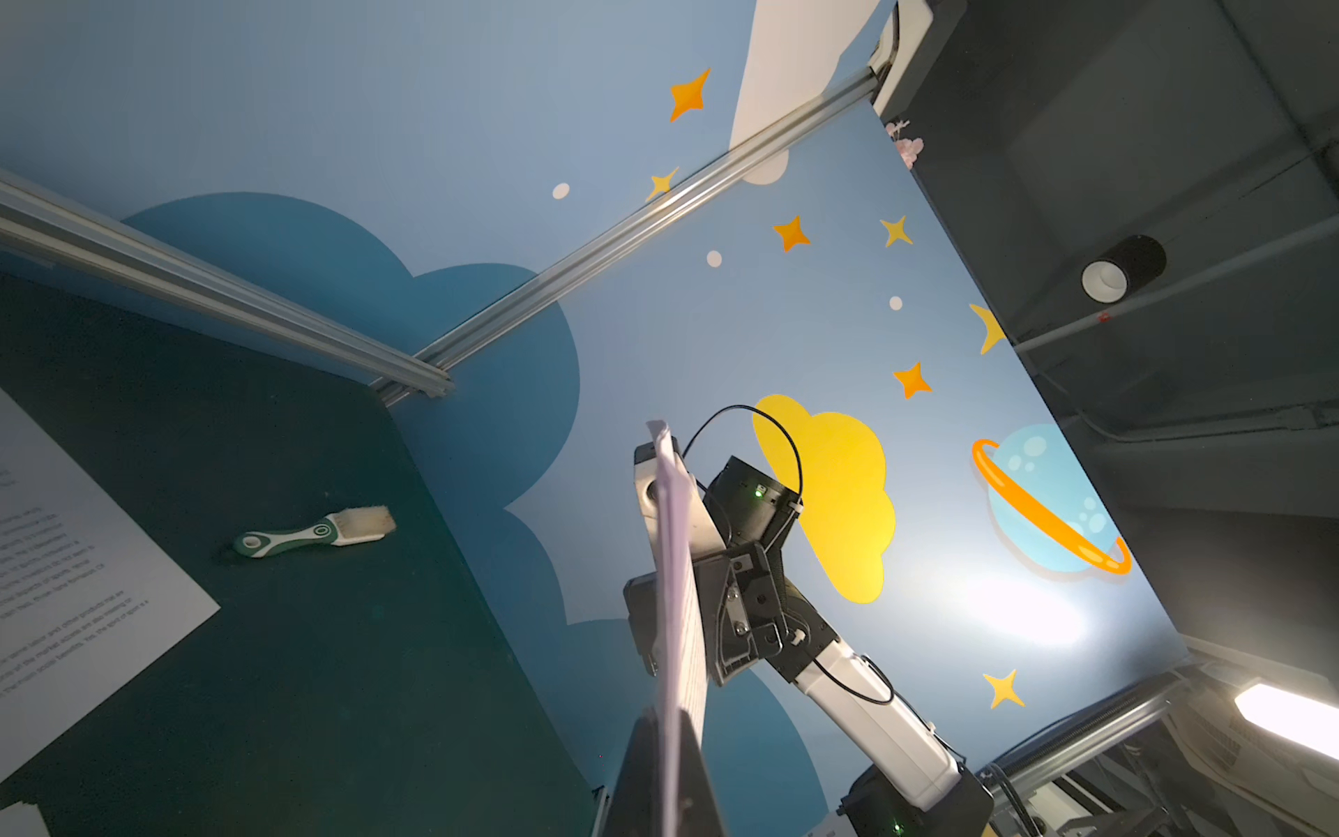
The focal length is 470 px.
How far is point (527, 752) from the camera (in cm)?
63.2
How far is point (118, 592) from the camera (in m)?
0.30
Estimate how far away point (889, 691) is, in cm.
41.6
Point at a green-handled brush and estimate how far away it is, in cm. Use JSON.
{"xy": [365, 524], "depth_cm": 51.5}
